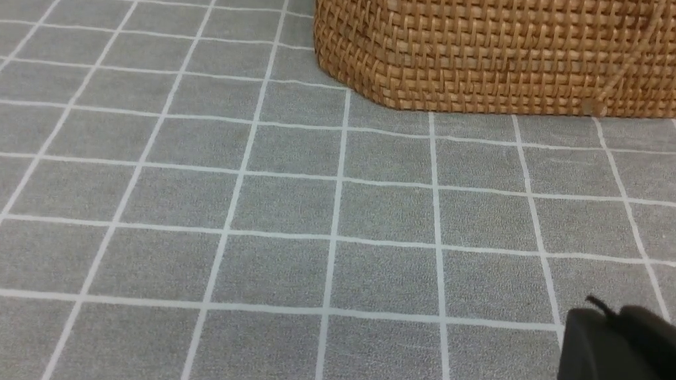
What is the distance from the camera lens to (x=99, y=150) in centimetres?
30.2

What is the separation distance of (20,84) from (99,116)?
0.053 metres

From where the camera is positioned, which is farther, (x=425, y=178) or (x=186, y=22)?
(x=186, y=22)

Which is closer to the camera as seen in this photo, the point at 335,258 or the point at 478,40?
the point at 335,258

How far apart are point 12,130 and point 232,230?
130 millimetres

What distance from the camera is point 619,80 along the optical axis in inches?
12.56

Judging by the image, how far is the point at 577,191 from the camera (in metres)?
0.296

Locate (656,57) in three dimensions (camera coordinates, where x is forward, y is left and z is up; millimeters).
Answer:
(310, -168, 70)

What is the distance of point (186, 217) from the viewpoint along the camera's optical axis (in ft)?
0.897

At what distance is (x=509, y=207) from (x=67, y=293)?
197 millimetres

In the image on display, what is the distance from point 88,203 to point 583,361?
0.235 m

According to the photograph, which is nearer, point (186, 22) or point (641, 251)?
point (641, 251)

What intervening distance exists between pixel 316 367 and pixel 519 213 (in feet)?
0.410

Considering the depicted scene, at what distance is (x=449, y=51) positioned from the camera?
307mm

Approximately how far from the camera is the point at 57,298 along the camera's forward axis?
0.241 m

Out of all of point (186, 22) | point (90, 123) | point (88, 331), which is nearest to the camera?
point (88, 331)

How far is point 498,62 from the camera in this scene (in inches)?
12.34

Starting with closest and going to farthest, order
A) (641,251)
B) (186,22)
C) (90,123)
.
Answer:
(641,251) < (90,123) < (186,22)

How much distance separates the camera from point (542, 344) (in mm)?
235

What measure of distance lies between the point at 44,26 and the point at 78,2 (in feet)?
0.108

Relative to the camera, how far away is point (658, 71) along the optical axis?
0.316 m

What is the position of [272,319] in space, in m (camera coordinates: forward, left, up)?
(0.238, 0.026, -0.051)

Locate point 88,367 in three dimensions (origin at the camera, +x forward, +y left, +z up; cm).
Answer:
(22.0, 8.8, -6.3)
